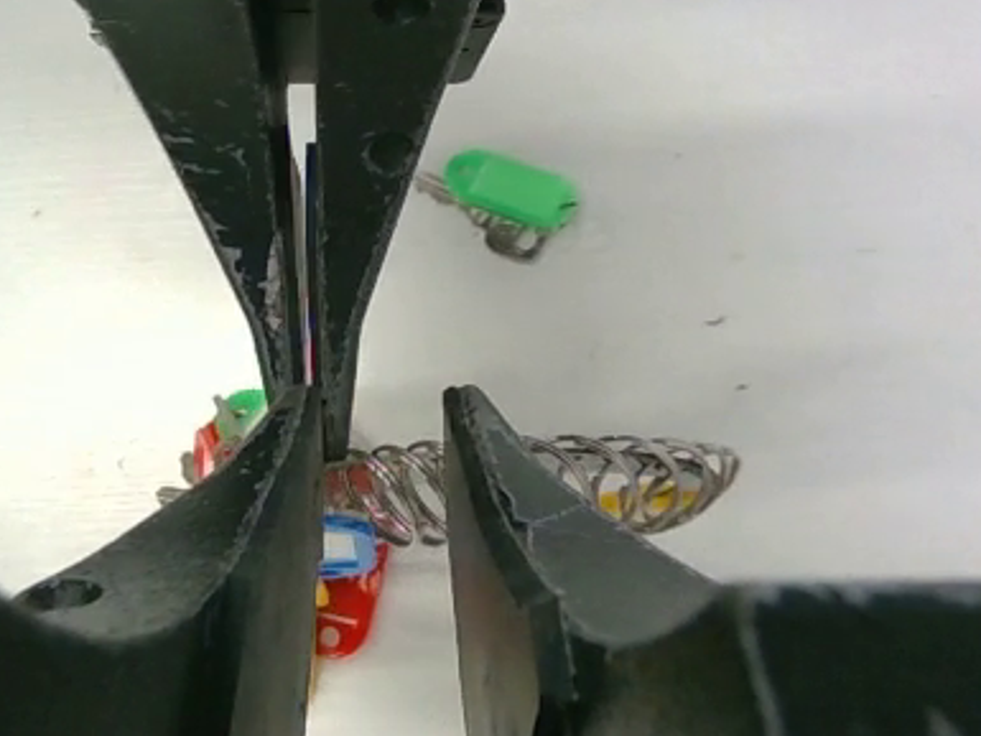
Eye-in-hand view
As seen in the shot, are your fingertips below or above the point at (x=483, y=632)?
above
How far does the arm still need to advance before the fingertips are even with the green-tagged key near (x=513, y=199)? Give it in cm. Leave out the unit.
16.6
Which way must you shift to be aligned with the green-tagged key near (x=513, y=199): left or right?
right
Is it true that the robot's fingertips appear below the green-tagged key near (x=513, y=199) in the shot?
yes
